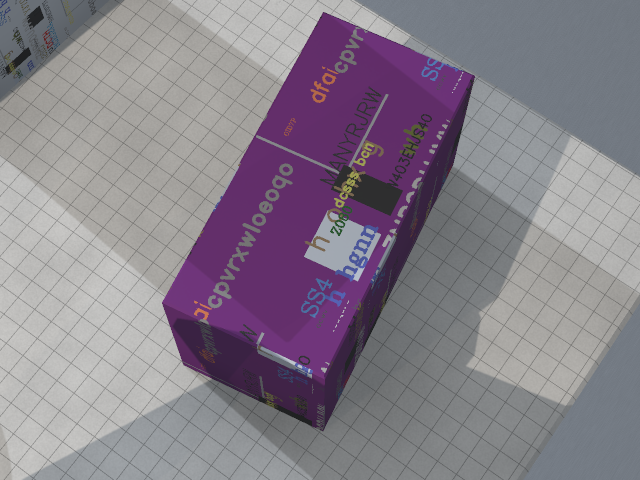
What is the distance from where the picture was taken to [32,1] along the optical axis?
1.655 ft

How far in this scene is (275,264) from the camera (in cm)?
42.7

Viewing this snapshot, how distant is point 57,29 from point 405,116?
0.555ft

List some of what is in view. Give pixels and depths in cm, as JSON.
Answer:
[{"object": "box", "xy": [319, 220], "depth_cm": 43.2}]

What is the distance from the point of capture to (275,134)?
444 millimetres

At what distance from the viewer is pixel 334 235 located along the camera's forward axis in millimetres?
430

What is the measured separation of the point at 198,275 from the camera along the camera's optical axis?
42.5 cm

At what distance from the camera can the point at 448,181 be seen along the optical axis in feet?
1.71

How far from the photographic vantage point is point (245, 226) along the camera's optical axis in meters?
0.43

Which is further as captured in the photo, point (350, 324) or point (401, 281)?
point (401, 281)

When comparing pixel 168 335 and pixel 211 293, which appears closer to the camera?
pixel 211 293

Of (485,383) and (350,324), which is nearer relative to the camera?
(350,324)

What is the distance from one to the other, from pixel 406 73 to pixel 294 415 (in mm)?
134

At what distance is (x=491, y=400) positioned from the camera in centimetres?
49.0

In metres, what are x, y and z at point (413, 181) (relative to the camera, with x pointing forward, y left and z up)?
(0.438, -0.032, 0.020)

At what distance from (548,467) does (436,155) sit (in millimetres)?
1015

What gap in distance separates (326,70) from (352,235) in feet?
0.21

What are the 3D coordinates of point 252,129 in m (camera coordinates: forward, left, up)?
(0.530, 0.028, 0.046)
